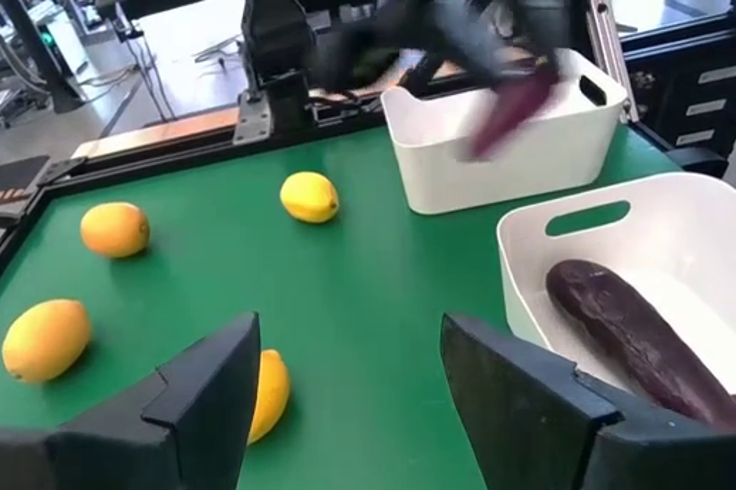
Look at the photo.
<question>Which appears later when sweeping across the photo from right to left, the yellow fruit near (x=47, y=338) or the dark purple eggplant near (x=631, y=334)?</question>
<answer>the yellow fruit</answer>
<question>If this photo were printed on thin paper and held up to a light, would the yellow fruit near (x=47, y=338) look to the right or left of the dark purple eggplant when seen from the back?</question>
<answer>right</answer>
